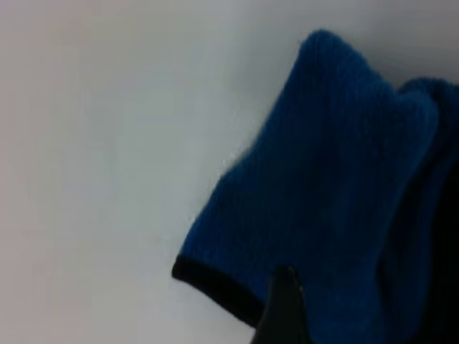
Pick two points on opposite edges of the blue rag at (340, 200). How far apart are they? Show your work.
Actual span ≈ 7.2 cm
Edges: (241, 158), (430, 238)
Span in the image = √((430 − 241)² + (238 − 158)²) = 205 px
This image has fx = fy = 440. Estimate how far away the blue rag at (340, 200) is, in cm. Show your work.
Distance from the camera = focal length × actual span ÷ span in the image = 440 × 7.2 ÷ 205 = 15.5 cm
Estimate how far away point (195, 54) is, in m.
0.171
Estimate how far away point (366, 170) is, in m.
0.146
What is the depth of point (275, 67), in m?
0.170
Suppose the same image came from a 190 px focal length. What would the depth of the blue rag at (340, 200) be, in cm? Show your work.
Distance from the camera = focal length × actual span ÷ span in the image = 190 × 7.2 ÷ 205 = 6.7 cm
